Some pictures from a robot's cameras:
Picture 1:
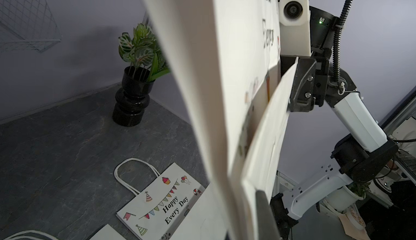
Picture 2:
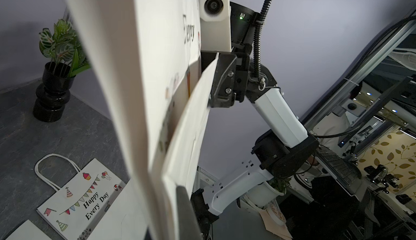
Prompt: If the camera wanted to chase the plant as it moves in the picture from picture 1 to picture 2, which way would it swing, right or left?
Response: left

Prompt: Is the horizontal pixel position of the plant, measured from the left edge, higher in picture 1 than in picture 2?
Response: yes

